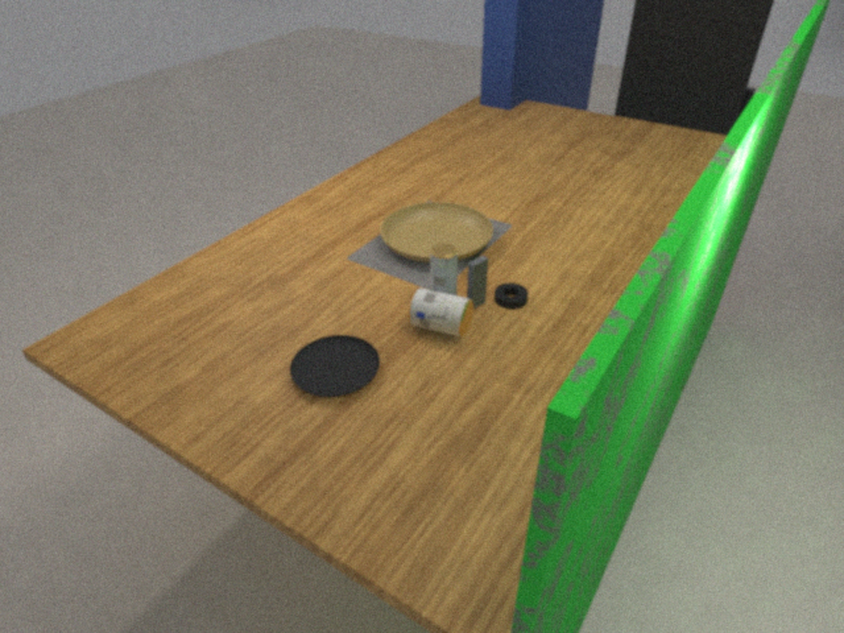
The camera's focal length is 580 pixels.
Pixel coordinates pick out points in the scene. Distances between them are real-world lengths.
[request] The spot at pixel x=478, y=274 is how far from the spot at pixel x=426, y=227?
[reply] 35.9 cm
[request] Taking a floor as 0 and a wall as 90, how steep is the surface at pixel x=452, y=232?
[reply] 0 degrees
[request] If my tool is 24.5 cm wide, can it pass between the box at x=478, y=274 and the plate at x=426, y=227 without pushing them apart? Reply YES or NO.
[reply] NO
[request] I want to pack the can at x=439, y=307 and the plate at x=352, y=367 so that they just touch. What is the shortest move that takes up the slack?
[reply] 8.9 cm
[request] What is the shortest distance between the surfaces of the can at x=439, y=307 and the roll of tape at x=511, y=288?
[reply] 8.0 cm
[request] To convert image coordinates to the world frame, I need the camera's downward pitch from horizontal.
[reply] 38 degrees
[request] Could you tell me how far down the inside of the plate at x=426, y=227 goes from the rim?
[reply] 3.2 cm
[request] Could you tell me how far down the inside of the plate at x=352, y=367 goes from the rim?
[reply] 1.1 cm
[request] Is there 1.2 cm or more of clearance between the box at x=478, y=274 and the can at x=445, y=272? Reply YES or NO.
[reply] YES
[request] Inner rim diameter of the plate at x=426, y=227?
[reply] 26.0 cm
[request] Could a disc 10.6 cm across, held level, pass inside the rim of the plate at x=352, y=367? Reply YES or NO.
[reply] YES
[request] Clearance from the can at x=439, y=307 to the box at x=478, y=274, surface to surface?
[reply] 3.4 cm
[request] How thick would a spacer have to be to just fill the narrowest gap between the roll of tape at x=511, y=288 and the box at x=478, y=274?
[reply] 2.0 cm
